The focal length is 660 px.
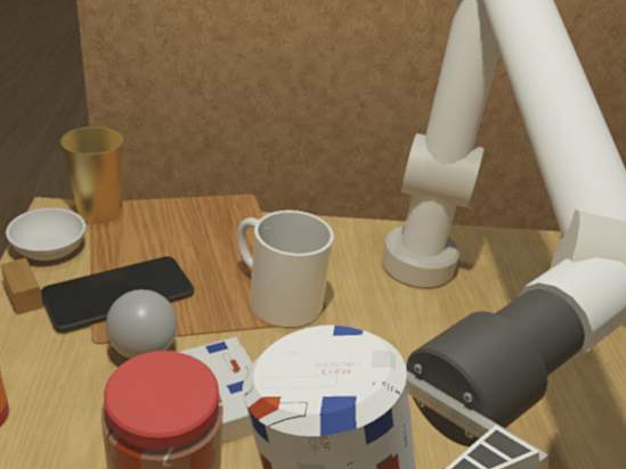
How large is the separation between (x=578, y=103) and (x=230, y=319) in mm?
388

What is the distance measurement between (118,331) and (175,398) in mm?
199

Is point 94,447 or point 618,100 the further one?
point 618,100

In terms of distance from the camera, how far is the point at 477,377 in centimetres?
33.3

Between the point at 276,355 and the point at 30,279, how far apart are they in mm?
460

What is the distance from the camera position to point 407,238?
2.534 feet

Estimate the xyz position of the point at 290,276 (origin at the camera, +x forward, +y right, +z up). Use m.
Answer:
(0.654, -0.023, -0.041)

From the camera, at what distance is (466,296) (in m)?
0.773

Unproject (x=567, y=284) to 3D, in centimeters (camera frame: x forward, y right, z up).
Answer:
(39.1, 14.6, -2.9)

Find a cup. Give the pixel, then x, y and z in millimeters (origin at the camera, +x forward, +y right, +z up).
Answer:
[95, 171], at (756, -251, 73)

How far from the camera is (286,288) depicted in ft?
2.175

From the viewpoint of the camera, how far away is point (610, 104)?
3.891 ft

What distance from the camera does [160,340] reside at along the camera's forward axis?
1.968ft

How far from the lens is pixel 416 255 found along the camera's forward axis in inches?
30.27

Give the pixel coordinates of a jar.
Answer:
(163,453)

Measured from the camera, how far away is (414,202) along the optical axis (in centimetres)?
74.8

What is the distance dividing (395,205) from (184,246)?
1.928ft
